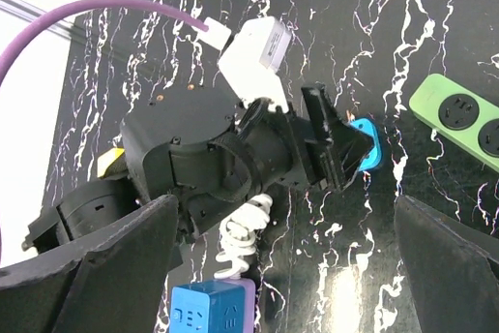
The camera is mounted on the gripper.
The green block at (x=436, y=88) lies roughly 11.4 in from the fingertips.
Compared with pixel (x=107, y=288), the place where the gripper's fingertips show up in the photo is higher.
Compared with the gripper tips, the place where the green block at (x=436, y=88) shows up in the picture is higher.
